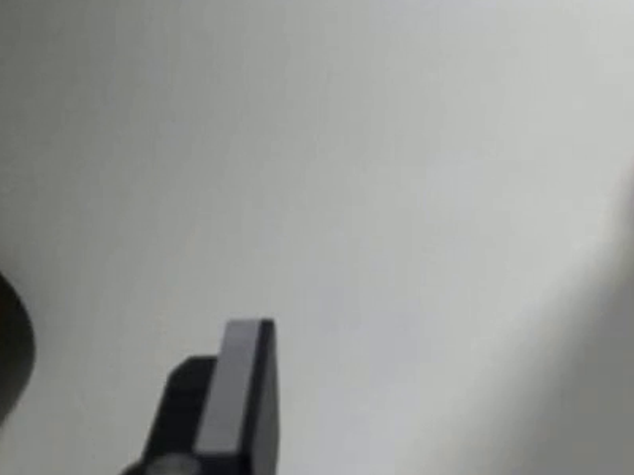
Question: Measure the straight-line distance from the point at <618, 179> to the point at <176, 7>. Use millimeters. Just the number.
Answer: 154

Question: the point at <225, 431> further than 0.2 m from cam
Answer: Nope.

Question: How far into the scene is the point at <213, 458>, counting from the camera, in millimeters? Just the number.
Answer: 120

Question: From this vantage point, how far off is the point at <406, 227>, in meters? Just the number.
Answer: 0.371

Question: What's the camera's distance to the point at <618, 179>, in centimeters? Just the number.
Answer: 35.2

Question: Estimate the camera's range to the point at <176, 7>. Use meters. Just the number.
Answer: 0.348

